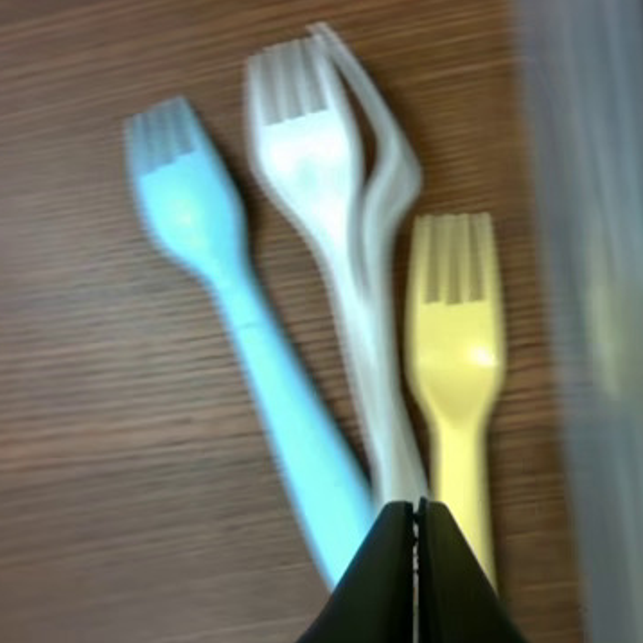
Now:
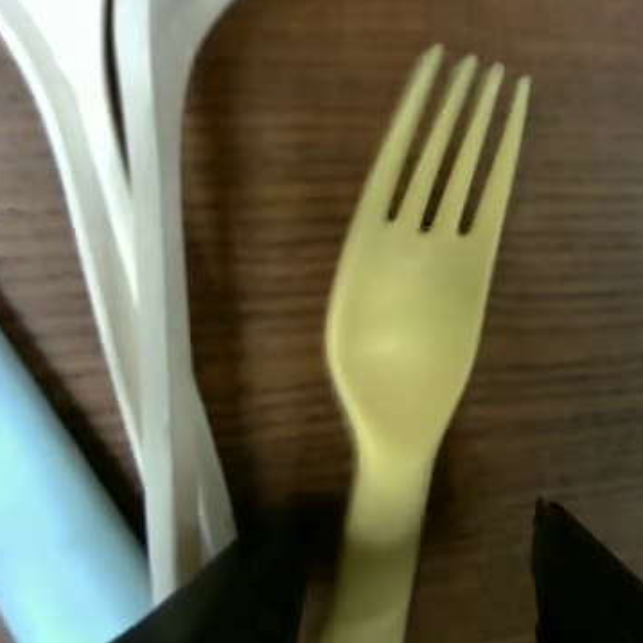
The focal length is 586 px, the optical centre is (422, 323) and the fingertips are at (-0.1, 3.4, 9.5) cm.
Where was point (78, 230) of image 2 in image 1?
[344, 323]
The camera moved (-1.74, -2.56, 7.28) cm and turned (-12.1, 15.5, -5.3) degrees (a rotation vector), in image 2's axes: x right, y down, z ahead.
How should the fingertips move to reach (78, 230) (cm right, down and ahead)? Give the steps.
Same point in image 1: (344, 323)
Lens distortion: small
Without the rotation = (344, 323) rotated by (12.1, -15.5, 5.3) degrees = (174, 176)
Disparity in x = 174 − 78 = 96 px
Pixels from centre = 174 − 422 = -248 px
Depth = (focal length × move right − pixels from centre × move ahead) / disparity = (586 × (-1.74) − (-248) × 7.28) / 96 = (-1019.64 − (-1805.44)) / 96 = 785.8 / 96 = 8.2 cm
Right of the camera = (x − centre x) × depth / focal length = (78 − 422) × 8.2 / 586 = -4.8 cm
Down from the camera = (y − centre y) × depth / focal length = (230 − 323) × 8.2 / 586 = -1.3 cm
Offset = (right, down, depth) − fingertips = (-4.8, -1.3, 8.2) − (-0.1, 3.4, 9.5) = (-4.7, -4.7, -1.3) cm
Between the fingers? no
